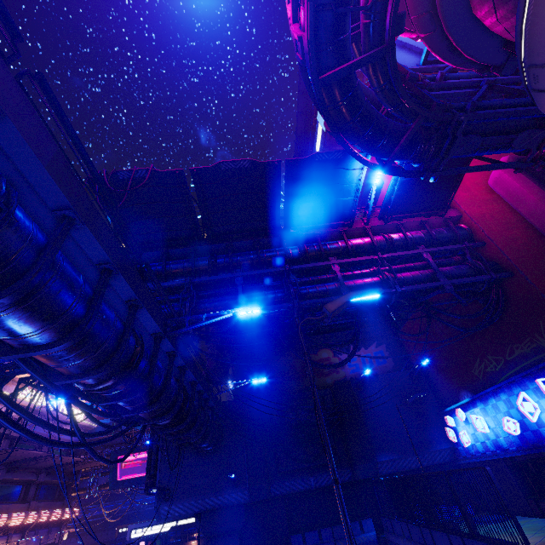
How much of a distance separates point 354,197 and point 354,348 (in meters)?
7.86

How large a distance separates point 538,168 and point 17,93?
17369mm

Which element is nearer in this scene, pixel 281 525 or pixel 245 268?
pixel 245 268

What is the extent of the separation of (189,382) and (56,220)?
31.8 feet

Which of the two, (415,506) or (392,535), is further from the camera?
(392,535)

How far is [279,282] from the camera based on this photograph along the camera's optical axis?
48.4ft

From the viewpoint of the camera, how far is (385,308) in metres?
13.7

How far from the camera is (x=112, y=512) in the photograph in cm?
4838

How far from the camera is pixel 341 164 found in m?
13.0

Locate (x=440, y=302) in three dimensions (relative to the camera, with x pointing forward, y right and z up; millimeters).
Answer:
(14898, 9195, -1653)

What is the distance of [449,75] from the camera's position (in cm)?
1137

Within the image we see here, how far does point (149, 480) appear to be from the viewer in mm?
18156

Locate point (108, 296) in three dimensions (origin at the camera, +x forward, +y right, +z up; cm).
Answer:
(720, -433, -64)

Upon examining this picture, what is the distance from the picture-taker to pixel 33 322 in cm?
472

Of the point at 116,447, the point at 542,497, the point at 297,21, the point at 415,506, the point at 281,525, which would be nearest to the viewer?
the point at 297,21

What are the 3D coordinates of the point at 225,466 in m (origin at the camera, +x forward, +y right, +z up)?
(18.17, -3.15, -12.92)

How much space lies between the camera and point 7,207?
3896 millimetres

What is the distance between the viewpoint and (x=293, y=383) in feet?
78.1

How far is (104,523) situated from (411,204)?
70.1 m

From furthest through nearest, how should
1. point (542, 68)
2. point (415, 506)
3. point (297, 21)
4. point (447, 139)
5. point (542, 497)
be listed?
point (542, 497)
point (415, 506)
point (447, 139)
point (297, 21)
point (542, 68)

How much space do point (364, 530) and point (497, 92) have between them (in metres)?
23.7

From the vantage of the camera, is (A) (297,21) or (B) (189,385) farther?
(B) (189,385)

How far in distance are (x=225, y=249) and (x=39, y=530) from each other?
3239 cm
